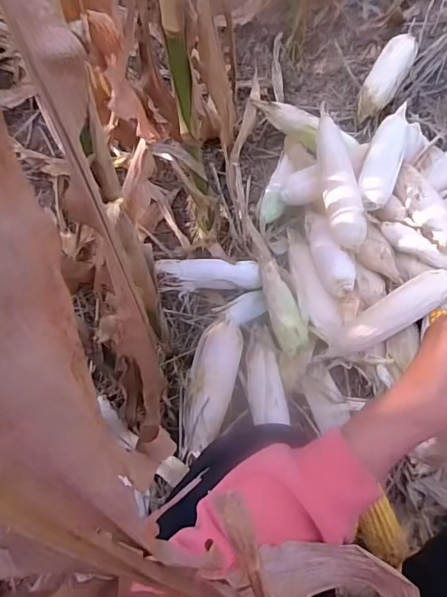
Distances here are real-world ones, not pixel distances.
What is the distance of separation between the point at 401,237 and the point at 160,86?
472 mm

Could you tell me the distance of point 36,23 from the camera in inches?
10.11

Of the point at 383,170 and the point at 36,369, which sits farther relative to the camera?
the point at 383,170

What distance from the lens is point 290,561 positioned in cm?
31.3

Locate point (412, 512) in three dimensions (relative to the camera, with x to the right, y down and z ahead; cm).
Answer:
(28.7, 32.5, 67.8)

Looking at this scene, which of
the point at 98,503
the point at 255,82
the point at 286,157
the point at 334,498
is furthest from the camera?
the point at 255,82

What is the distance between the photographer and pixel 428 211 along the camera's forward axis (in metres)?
0.789

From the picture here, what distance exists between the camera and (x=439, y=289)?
2.362ft

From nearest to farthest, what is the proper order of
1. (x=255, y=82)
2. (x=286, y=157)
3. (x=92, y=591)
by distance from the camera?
(x=92, y=591)
(x=286, y=157)
(x=255, y=82)

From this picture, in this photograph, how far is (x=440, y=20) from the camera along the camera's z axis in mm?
1121

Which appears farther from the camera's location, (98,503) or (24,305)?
(98,503)

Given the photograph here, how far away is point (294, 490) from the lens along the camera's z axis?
0.327m

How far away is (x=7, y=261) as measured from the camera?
0.091 m

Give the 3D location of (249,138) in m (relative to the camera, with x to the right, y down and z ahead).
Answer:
(0.059, -0.345, 1.024)

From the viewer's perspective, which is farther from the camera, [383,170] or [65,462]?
[383,170]

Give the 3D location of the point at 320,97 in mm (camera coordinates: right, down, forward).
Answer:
(220, -448, 1049)

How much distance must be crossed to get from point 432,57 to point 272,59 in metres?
0.364

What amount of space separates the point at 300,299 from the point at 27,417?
0.745 m

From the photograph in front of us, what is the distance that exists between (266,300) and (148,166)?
31.1 cm

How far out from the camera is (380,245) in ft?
2.620

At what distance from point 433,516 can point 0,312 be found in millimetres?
756

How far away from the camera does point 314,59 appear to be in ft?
3.628

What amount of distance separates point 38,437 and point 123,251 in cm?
40.8
